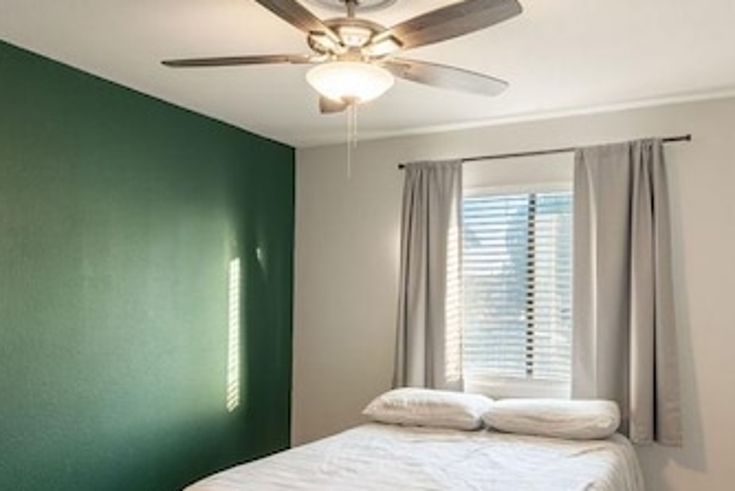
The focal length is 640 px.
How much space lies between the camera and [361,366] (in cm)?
429

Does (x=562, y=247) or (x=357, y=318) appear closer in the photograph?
(x=562, y=247)

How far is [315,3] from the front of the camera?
2424mm

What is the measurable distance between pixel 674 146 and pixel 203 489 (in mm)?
2840

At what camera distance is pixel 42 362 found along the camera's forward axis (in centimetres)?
302

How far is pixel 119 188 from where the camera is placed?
3.44m

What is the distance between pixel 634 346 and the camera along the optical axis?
323 centimetres

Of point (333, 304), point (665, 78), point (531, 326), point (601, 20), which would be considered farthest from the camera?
point (333, 304)

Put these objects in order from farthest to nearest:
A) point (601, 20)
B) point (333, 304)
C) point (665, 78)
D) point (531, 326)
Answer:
point (333, 304) → point (531, 326) → point (665, 78) → point (601, 20)

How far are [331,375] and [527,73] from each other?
2368 millimetres

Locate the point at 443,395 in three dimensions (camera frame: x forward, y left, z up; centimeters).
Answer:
(344, -42, -83)

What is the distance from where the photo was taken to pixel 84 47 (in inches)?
119

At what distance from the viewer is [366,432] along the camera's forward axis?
10.6ft

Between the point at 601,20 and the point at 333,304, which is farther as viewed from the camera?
the point at 333,304

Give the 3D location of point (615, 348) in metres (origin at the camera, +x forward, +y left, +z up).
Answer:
(3.32, -1.33, -0.56)

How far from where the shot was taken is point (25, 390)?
9.68 ft

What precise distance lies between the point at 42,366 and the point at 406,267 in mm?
2038

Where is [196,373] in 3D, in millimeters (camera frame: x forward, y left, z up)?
(3824, 993, -766)

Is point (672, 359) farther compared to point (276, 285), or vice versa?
point (276, 285)

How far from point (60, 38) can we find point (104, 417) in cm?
177

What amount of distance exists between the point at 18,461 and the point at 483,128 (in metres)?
3.01

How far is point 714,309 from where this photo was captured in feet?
10.5

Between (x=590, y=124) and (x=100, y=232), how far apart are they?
2.68m
